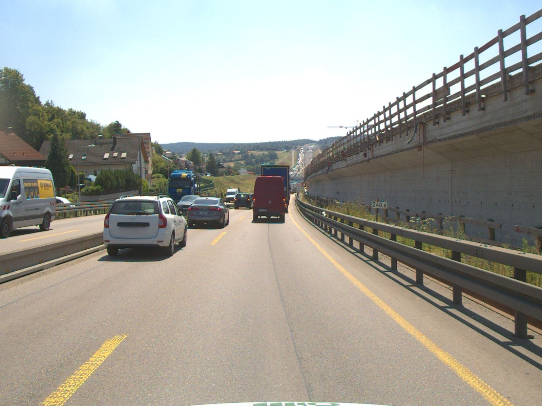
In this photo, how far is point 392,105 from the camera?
2500 centimetres

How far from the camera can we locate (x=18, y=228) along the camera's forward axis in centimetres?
2070

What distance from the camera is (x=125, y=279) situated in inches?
409

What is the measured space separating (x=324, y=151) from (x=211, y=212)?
106ft

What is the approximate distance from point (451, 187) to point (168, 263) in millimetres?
12535

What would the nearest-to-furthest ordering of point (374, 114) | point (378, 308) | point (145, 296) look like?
point (378, 308)
point (145, 296)
point (374, 114)

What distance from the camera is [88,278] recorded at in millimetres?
10371

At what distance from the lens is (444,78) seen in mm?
17807

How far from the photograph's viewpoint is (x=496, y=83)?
14.6 metres

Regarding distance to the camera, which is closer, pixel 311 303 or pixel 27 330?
pixel 27 330

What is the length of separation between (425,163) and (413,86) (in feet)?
13.4

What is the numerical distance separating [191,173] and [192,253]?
46.0 metres

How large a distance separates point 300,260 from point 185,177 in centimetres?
4633

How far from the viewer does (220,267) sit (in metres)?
12.2

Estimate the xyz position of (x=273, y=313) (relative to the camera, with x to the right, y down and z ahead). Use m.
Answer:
(0.03, 1.45, 7.51)

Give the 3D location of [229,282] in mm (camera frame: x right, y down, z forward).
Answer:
(-752, 1384, 9992)

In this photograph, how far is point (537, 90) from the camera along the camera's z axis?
40.9ft

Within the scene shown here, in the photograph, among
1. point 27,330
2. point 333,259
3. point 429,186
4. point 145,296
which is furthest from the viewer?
point 429,186

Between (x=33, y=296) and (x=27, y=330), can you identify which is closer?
(x=27, y=330)

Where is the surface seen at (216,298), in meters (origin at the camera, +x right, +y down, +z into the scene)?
(-0.84, 1.41, 8.41)

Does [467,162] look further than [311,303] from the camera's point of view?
Yes

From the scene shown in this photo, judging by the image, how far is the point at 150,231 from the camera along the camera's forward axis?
43.1 feet

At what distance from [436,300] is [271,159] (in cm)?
4109
